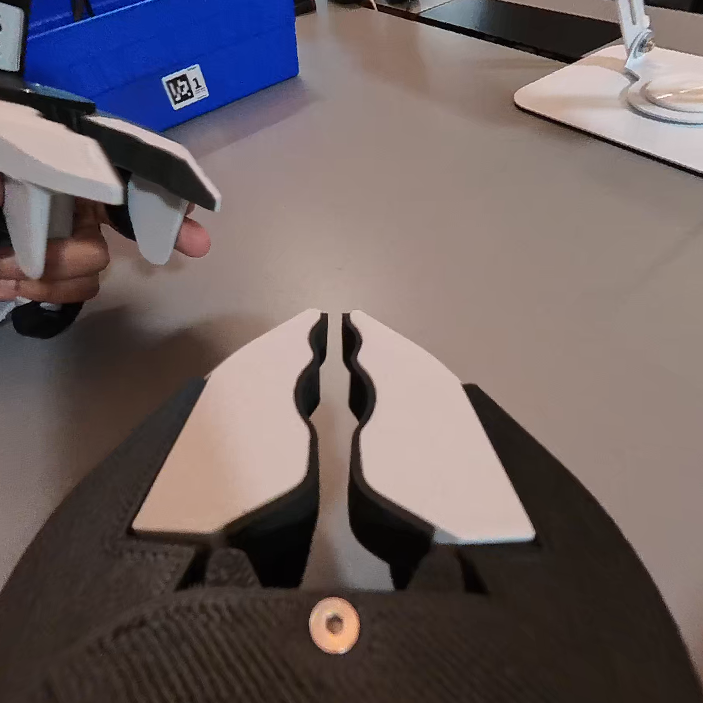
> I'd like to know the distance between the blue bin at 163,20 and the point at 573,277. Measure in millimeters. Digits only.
397
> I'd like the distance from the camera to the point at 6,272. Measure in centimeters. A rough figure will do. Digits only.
19
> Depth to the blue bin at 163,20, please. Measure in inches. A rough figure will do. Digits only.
14
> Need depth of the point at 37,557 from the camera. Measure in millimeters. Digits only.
60
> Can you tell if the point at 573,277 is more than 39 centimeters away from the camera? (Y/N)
N.
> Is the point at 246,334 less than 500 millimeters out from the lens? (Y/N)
Y.
